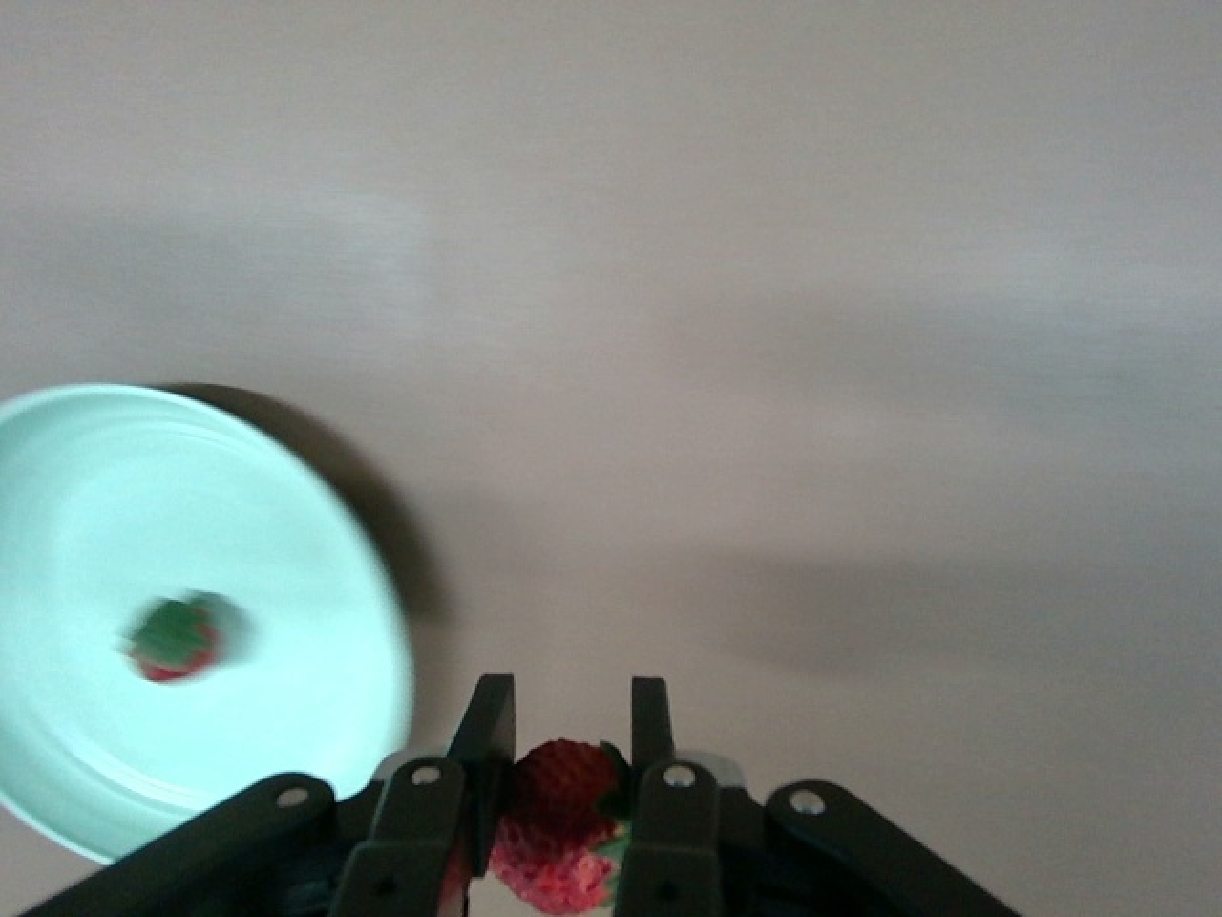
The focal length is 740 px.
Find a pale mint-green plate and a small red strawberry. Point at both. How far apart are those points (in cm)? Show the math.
Pale mint-green plate: at (142, 495), depth ≈ 28.3 cm
Small red strawberry: at (176, 640), depth ≈ 26.8 cm
Difference across the image ≈ 5.7 cm
Depth difference = 28.3 - 26.8 = 1.5 cm
Distance = √(difference across the image² + depth difference²) = √(5.7² + 1.5²) = 5.9 cm
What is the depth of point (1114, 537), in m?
0.251
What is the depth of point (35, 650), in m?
0.301
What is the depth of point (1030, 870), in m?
0.282
